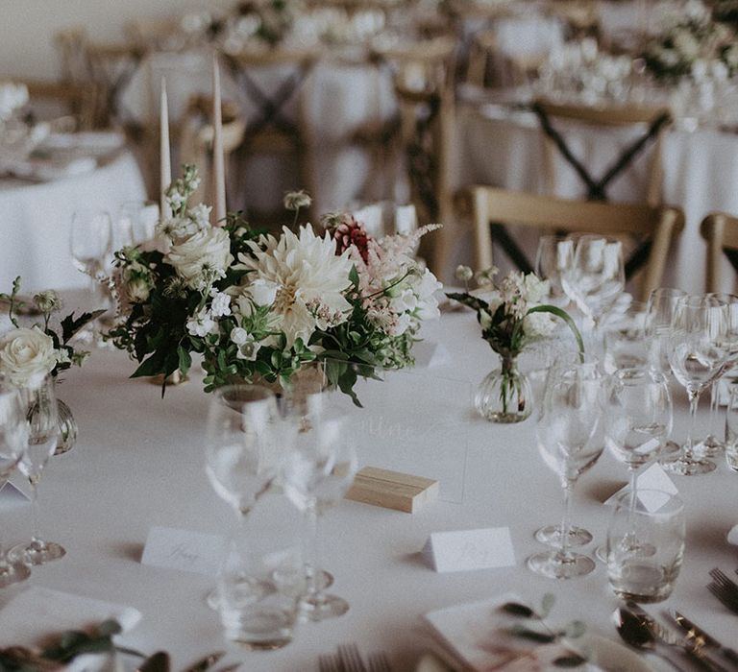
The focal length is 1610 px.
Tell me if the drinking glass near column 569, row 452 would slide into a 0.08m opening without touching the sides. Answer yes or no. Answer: yes
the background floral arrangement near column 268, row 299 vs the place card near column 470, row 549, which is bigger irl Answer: background floral arrangement
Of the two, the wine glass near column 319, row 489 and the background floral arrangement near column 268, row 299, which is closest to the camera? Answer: wine glass
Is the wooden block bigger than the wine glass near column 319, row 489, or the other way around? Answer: wine glass
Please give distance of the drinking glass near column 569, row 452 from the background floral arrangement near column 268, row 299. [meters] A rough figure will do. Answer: 0.4
